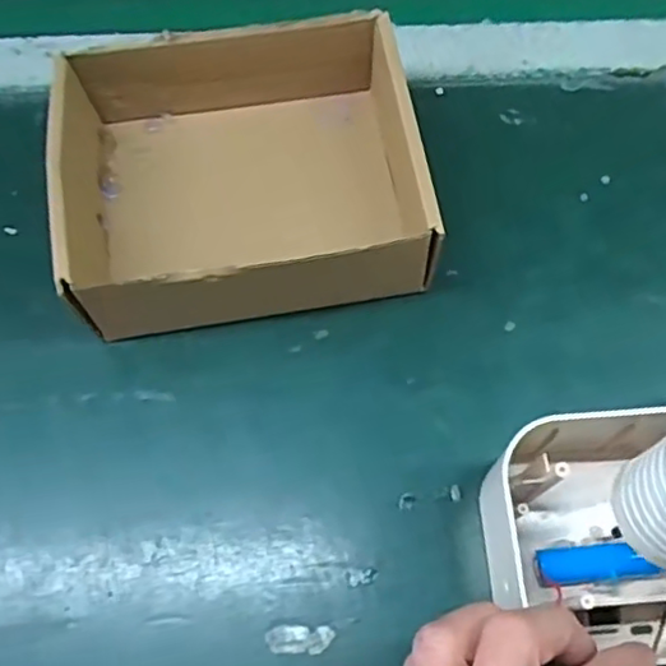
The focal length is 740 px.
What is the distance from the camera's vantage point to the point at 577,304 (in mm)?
365

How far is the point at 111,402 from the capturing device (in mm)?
349

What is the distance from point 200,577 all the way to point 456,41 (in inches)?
12.54

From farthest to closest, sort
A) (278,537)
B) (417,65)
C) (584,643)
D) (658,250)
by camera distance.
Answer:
(417,65)
(658,250)
(278,537)
(584,643)

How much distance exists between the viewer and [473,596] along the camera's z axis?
0.313 m

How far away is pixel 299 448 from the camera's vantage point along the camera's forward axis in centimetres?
34.0

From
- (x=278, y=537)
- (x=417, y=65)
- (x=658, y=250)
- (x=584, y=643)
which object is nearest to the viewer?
(x=584, y=643)

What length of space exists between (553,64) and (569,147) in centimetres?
5.3

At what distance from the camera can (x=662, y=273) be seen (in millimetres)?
372

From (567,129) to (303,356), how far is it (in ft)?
0.646

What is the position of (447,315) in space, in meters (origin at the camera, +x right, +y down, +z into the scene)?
(0.057, -0.009, 0.366)

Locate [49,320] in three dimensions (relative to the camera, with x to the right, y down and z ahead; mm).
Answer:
(-140, -6, 367)

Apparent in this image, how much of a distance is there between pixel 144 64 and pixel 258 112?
6.9 centimetres

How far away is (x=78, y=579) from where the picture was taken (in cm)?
31.7

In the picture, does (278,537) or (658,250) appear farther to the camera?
(658,250)

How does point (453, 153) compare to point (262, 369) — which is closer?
point (262, 369)

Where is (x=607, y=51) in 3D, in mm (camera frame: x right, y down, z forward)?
(157, -160, 419)

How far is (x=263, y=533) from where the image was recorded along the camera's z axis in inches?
12.80

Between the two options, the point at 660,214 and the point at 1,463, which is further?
the point at 660,214

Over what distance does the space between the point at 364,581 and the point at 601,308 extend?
0.573 feet

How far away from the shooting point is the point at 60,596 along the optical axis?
31.5 cm

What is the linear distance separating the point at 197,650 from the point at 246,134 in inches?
10.29

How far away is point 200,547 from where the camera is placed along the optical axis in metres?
0.323
